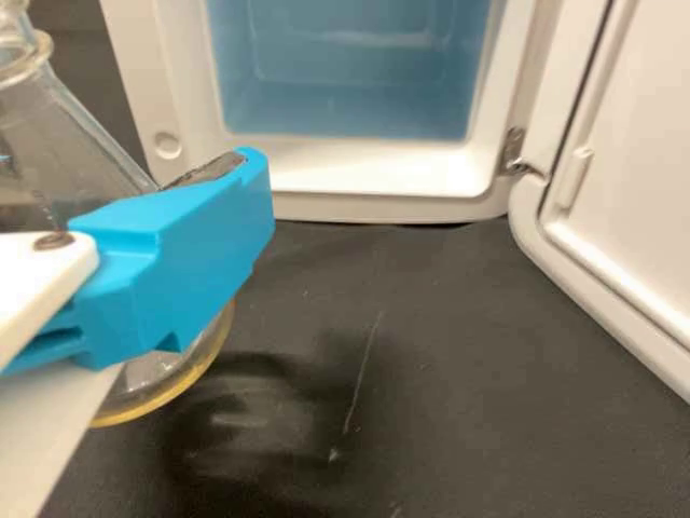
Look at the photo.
> Could you estimate how far pixel [443, 484] is from the camera? Measure in centimeters. Number only.
20.6
> Depth to pixel [506, 334], please. Measure in centimeters. Number only.
27.0
> I want the one farther from the camera, pixel [219, 408] or pixel [372, 313].
pixel [372, 313]
